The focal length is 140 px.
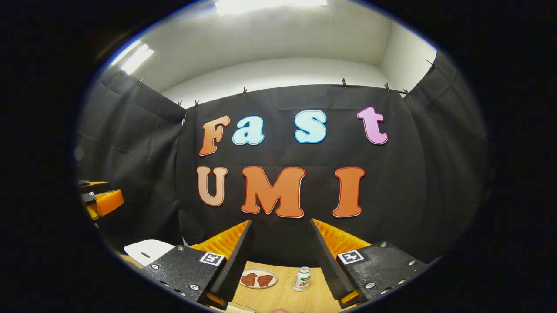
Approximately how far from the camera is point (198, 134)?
3.477 feet

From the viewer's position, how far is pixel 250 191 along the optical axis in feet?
2.616

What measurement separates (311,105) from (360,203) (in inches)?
29.67

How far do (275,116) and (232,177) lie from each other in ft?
1.770

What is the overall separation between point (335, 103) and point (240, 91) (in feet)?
2.970

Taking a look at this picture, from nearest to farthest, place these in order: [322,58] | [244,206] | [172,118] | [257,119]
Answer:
1. [244,206]
2. [257,119]
3. [172,118]
4. [322,58]

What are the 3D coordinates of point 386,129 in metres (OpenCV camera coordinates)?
(0.685, -0.219, 0.685)

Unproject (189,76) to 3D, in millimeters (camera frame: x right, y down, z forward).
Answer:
(-1443, -1502, 1474)

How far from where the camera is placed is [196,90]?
1.382 metres

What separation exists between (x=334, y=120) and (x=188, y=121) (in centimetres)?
131.9

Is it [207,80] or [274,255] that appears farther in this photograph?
[207,80]

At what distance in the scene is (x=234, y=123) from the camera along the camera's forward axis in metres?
0.971

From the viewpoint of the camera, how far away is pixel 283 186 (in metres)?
0.756

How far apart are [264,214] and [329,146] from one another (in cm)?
58.2

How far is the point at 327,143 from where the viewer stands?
76.0 centimetres

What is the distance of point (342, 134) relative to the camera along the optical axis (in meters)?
0.749

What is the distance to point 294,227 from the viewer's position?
0.687m

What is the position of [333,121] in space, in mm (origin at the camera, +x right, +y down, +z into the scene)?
(334, -267, 783)

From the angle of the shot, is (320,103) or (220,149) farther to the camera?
(220,149)

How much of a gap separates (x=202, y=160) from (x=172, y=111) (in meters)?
0.723

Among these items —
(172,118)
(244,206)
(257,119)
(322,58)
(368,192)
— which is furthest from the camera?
(322,58)

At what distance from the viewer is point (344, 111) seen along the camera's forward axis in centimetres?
78.3
